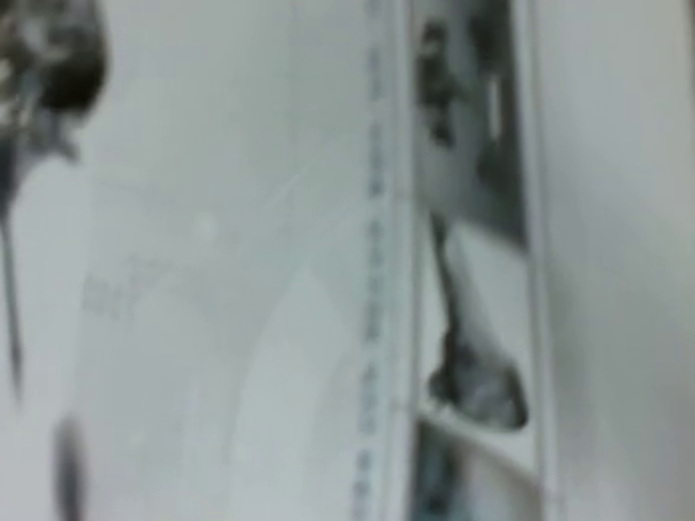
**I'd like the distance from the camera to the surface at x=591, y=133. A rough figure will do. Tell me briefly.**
It's about 15 centimeters away.

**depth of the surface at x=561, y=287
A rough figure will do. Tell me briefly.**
It's roughly 15 centimeters from the lens.

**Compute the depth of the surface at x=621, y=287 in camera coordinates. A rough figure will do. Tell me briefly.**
The surface at x=621, y=287 sits about 15 centimeters away.

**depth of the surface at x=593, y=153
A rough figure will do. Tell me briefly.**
Looks like 15 centimeters.

